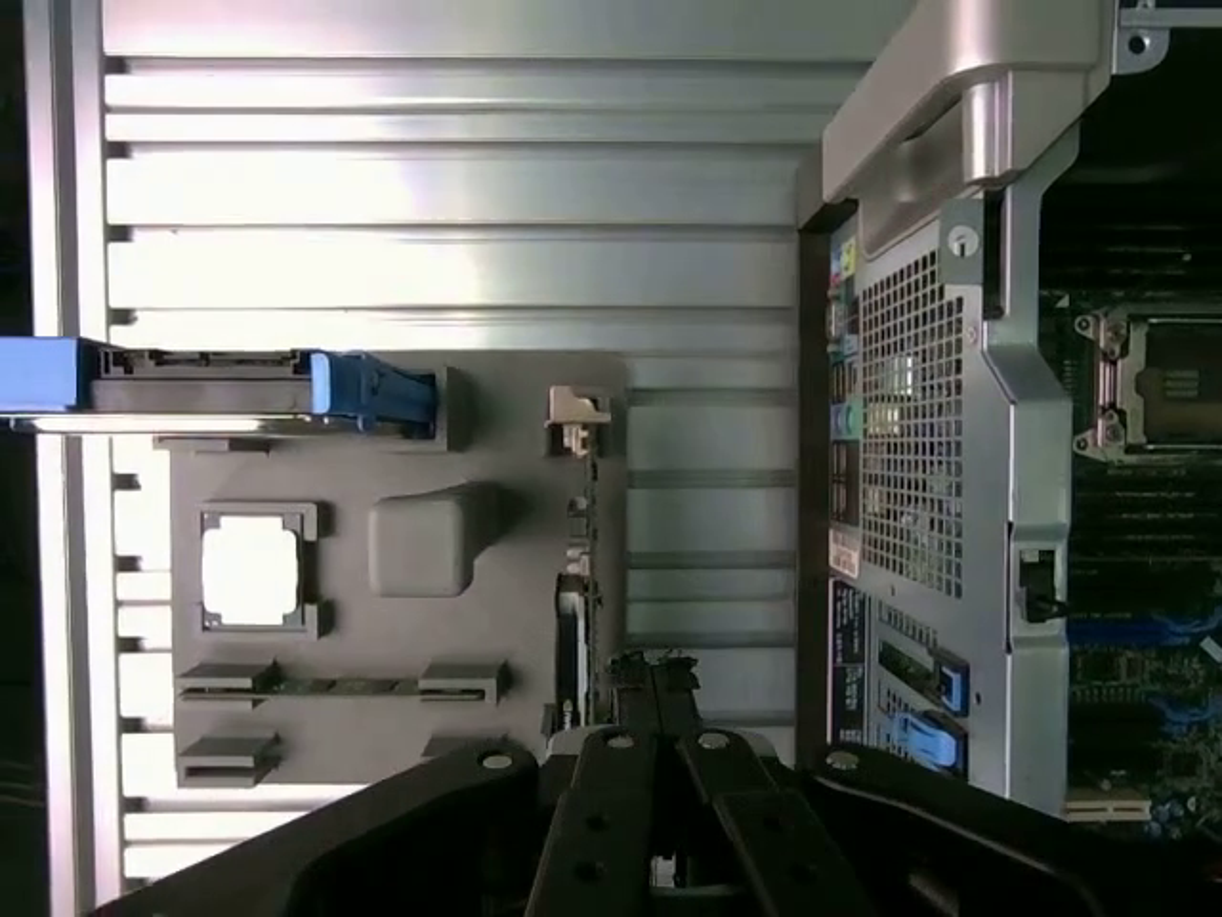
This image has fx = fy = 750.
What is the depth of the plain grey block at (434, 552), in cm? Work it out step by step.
Actual size ~ 3.1 cm
Opposite edges: (434, 491), (434, 597)
Size in pixels = 597 - 491 = 106 px
Distance = focal length * actual size / size in pixels = 750 * 3.1 / 106 = 21.9 cm
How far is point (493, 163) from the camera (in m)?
0.36
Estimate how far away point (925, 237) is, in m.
0.25
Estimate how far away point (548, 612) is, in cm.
36.3
